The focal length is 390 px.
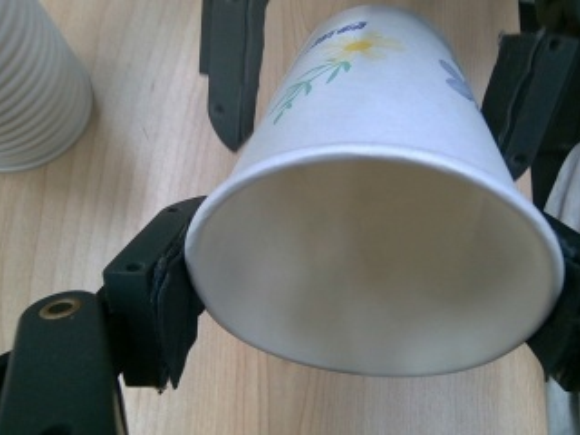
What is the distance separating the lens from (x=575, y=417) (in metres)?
0.183

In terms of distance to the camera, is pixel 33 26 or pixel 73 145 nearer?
pixel 33 26

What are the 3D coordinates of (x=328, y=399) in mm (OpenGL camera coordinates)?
(17, -80, -172)

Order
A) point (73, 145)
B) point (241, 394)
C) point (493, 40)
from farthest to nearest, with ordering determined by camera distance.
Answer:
point (493, 40), point (73, 145), point (241, 394)

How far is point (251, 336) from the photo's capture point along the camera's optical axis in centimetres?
8.8

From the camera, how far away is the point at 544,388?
0.182 metres

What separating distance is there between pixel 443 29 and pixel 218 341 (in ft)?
0.695

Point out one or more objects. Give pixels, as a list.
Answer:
- cup [376,263]

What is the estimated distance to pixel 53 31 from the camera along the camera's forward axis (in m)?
0.164

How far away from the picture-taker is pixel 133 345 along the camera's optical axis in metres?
0.070

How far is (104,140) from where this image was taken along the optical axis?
0.634ft

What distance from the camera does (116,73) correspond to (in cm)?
20.3

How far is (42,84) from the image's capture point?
0.516 feet

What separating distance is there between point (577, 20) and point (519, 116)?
0.94 inches

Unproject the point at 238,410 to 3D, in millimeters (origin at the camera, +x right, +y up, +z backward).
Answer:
(-22, -83, -168)

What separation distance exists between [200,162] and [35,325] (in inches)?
5.49

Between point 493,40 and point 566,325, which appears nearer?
point 566,325

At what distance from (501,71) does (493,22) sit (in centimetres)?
16.4
